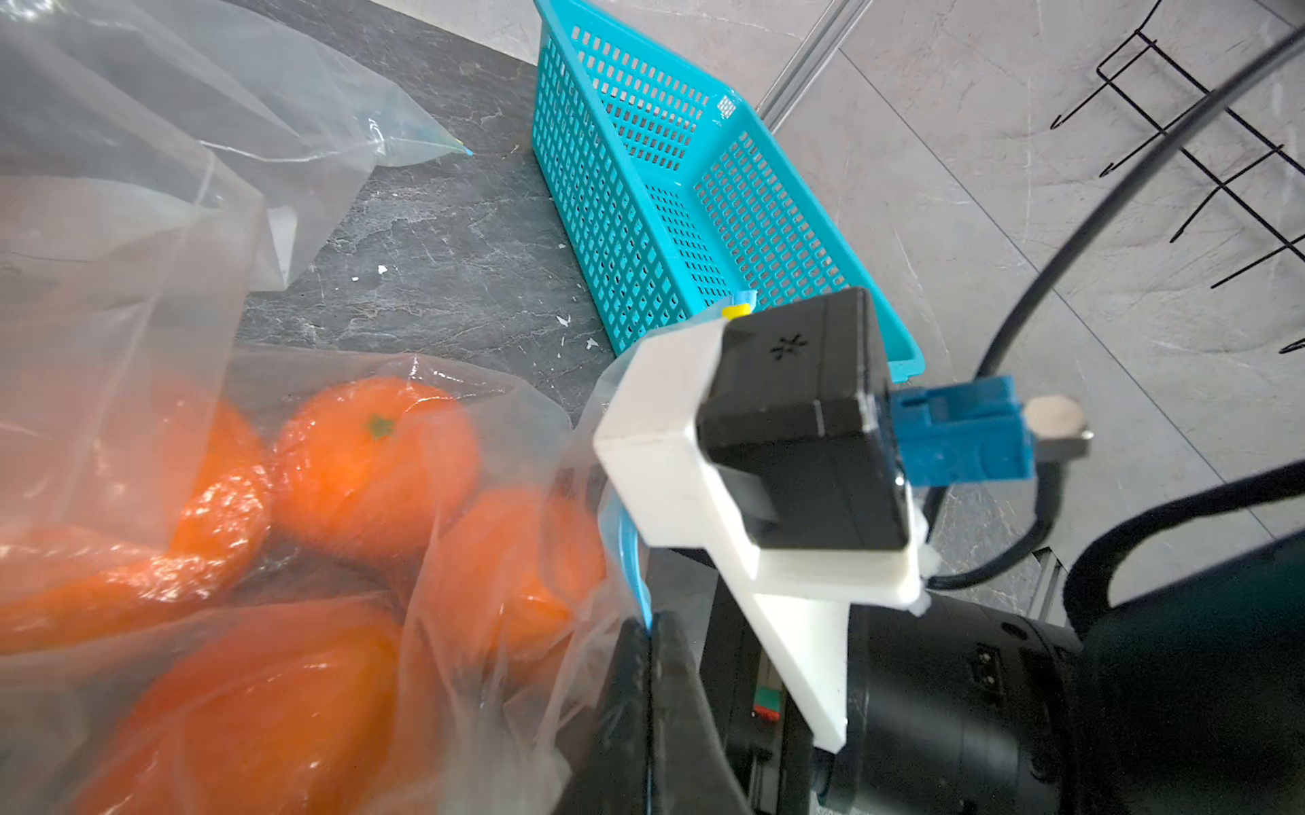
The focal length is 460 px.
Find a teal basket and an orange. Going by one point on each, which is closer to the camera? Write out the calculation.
Teal basket: pixel (690, 213), depth ≈ 51.8 cm
Orange: pixel (378, 451), depth ≈ 18.3 cm
Comparison: 18.3 < 51.8
Closer: orange
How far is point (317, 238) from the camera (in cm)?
25.1
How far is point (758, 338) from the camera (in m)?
0.077
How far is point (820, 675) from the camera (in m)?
0.099
